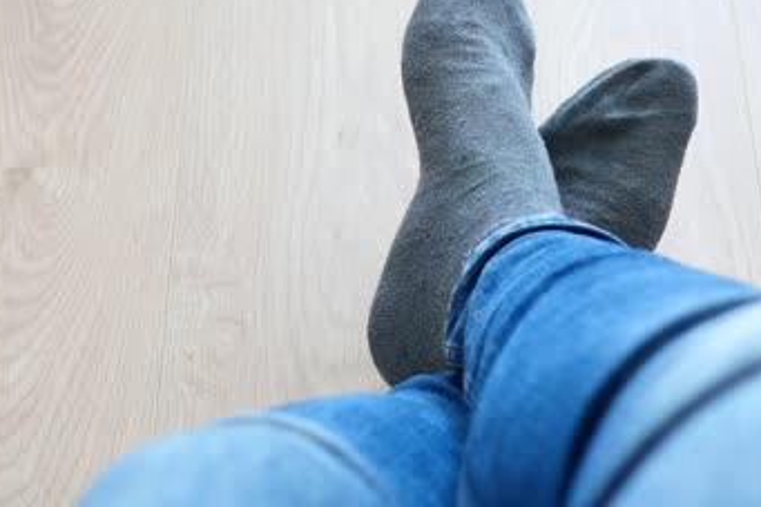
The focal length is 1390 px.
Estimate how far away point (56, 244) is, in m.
0.945
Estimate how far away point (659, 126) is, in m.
0.925
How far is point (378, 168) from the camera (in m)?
0.955
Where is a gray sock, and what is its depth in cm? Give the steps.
Position in the image: (623, 148)
Edge pixels: (601, 226), (648, 61)
Apparent span = √((648 − 601)² + (226 − 61)²) = 172 px
Real span ≈ 11.5 cm
Depth = focal length × real span / apparent span = 1390 × 11.5 / 172 = 92.9 cm
